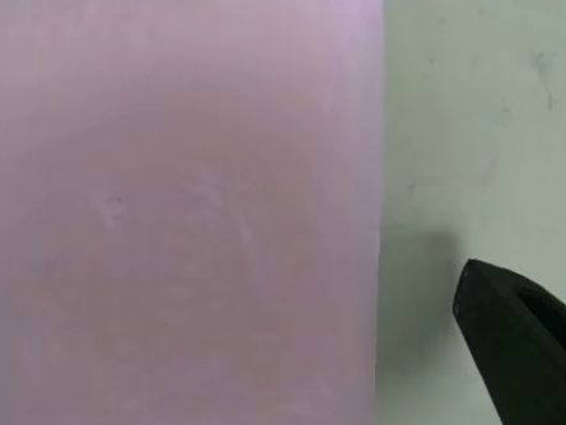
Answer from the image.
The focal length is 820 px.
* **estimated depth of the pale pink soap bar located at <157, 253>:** 0.109 m.
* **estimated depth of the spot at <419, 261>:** 0.143 m.
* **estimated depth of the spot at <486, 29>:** 0.141 m.
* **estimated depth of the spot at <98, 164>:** 0.107 m.
